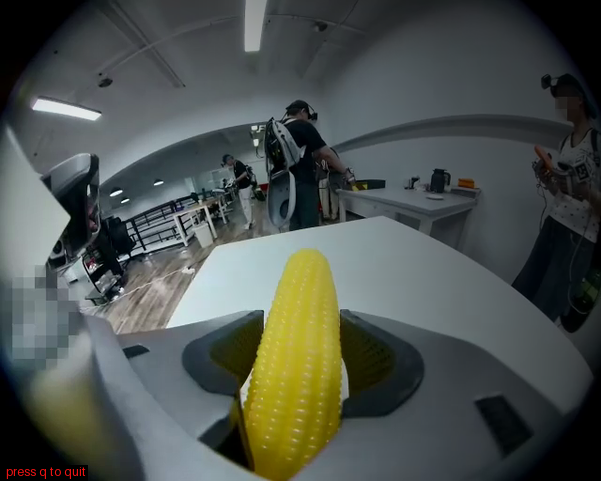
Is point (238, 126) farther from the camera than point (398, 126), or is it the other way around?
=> point (238, 126)
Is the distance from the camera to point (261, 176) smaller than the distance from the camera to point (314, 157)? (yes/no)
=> No.
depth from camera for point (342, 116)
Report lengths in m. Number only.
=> 2.06
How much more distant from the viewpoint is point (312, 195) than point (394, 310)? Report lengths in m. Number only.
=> 1.02
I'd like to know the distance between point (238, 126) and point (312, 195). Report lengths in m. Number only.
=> 2.55
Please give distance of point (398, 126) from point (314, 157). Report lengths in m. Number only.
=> 1.24
